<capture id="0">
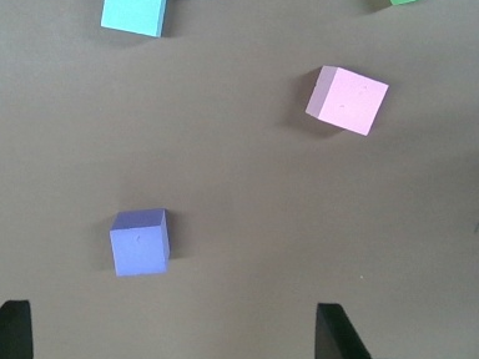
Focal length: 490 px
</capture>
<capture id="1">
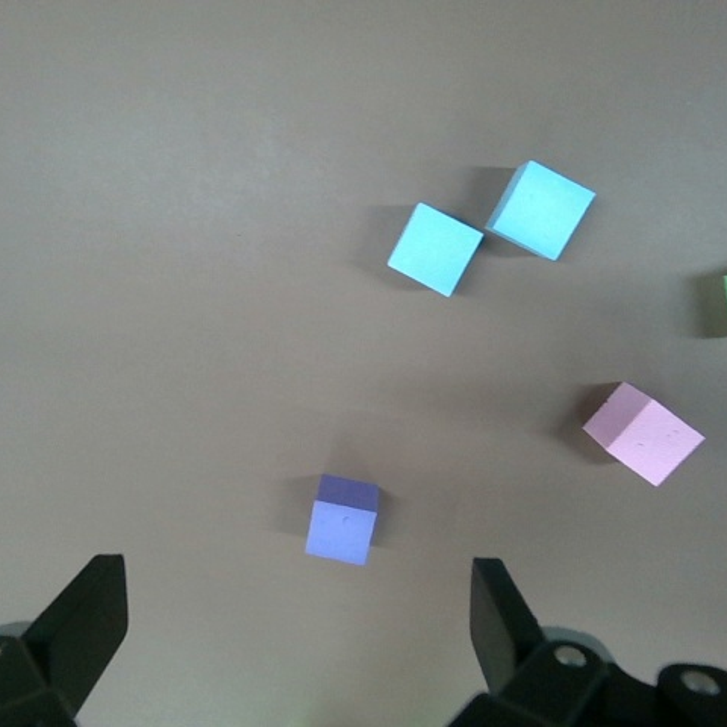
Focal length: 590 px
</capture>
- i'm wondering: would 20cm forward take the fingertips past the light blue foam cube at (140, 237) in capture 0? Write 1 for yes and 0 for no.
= 0
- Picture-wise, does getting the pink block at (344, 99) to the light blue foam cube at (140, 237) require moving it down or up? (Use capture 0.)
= down
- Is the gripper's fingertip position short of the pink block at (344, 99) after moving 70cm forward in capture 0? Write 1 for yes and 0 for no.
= 0
